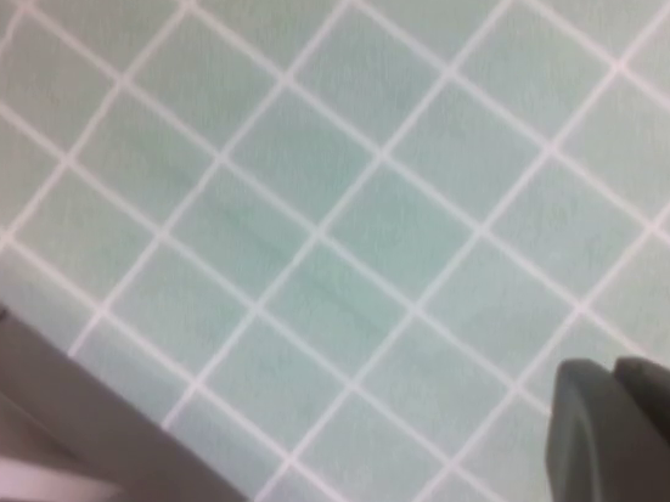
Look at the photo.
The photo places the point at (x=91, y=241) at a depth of 292 millimetres.
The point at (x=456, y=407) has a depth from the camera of 281 millimetres.
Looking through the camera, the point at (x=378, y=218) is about 283 millimetres away.
